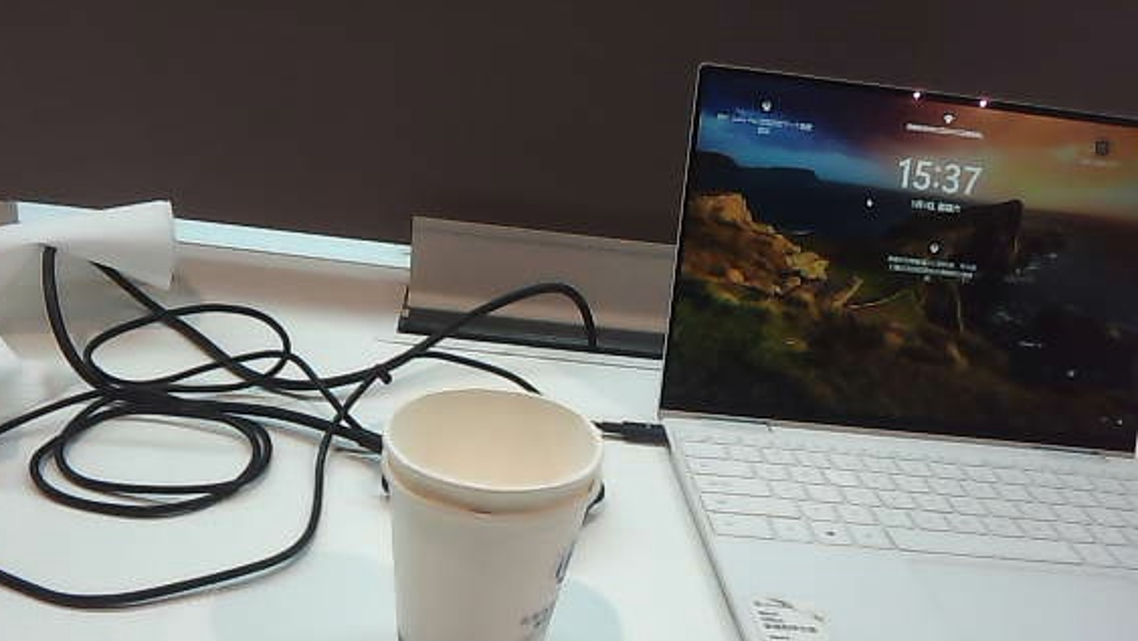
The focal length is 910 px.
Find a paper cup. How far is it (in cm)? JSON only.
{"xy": [488, 538], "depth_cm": 28.4}
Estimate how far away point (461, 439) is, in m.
0.329
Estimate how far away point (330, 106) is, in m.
0.672
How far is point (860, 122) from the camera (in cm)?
52.8
